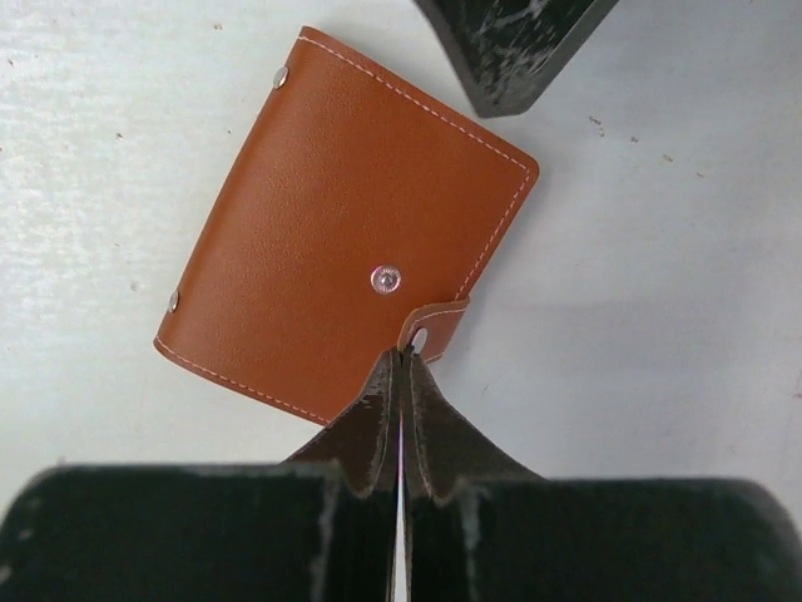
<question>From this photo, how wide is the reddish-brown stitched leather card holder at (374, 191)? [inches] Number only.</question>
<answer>3.1</answer>
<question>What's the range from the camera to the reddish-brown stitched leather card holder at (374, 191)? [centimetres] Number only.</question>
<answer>15.5</answer>
